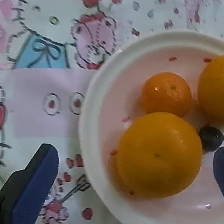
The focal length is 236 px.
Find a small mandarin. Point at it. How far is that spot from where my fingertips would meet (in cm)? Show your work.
Where the fingertips would meet: at (134, 147), depth ~ 13.1 cm
Small mandarin: at (167, 94), depth ~ 18.8 cm
Ahead = object depth - fingertip depth = 18.8 - 13.1 = 5.7 cm
Right of the fingertips ~ 2.6 cm
Down from the fingertips ~ -2.8 cm
Distance = sqrt(ahead**2 + right**2 + down**2) = sqrt(5.7**2 + 2.6**2 + (-2.8)**2) = 6.9 cm
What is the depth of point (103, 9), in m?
0.233
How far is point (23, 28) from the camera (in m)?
0.208
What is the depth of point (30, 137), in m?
0.175
